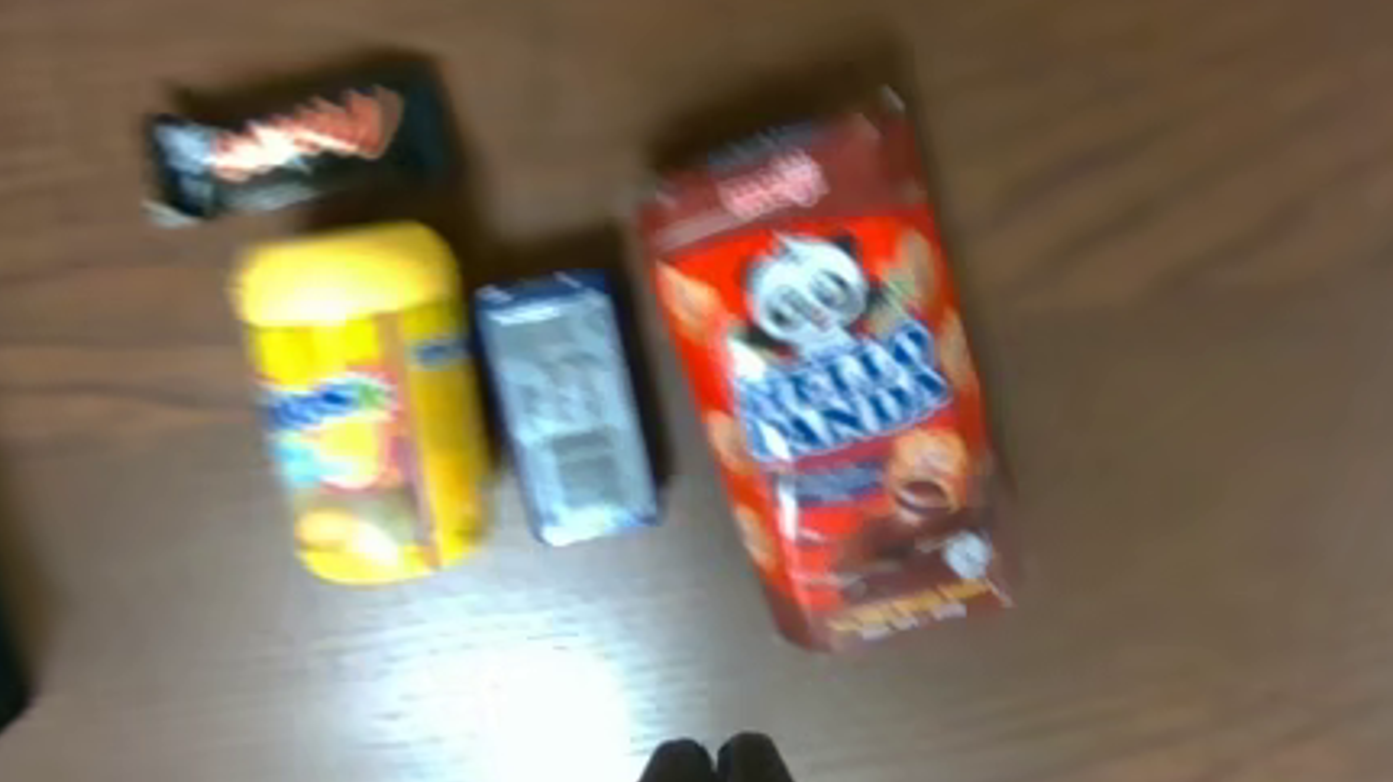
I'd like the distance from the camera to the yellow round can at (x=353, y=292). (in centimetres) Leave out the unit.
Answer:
26.8
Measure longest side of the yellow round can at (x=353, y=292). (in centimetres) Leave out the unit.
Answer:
9.4
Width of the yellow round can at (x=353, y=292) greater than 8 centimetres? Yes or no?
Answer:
no
